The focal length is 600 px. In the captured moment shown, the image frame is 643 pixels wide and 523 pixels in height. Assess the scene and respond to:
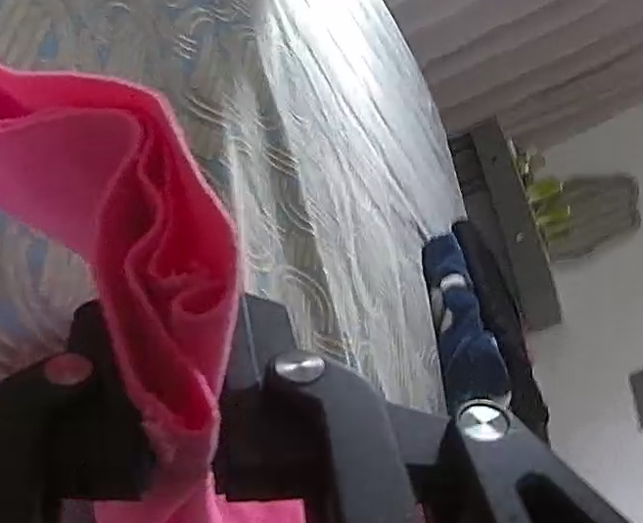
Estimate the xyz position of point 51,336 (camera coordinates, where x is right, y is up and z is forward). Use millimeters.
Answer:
(-90, -29, 194)

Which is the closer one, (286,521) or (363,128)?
(286,521)

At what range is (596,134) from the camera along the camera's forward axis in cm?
298.2

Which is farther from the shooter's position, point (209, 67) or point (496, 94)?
point (496, 94)

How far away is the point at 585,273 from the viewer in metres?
2.699

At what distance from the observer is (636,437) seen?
2.220 meters

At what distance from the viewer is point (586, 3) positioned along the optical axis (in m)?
2.338

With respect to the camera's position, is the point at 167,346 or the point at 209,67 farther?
the point at 209,67

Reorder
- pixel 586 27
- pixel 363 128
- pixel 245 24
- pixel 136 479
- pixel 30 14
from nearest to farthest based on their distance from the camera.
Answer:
pixel 136 479
pixel 30 14
pixel 245 24
pixel 363 128
pixel 586 27

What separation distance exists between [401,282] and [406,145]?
0.385 metres

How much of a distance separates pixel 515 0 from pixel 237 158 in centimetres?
234.8

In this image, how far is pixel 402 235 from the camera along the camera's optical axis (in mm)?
713

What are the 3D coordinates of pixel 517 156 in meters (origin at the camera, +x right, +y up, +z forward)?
(0.999, 0.473, 2.918)

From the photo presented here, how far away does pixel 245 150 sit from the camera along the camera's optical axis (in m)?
0.374

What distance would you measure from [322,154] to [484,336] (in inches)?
11.29

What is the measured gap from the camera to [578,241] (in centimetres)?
273.2

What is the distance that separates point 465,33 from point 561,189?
924 millimetres

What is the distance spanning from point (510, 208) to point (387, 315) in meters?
2.236

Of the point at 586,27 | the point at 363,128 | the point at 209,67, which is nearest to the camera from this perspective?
the point at 209,67

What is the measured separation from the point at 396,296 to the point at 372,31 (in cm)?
67.4

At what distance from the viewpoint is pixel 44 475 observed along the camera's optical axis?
0.221ft

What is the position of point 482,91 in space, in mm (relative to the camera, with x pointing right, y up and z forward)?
(785, 752, 2718)

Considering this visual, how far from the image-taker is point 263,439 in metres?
0.087
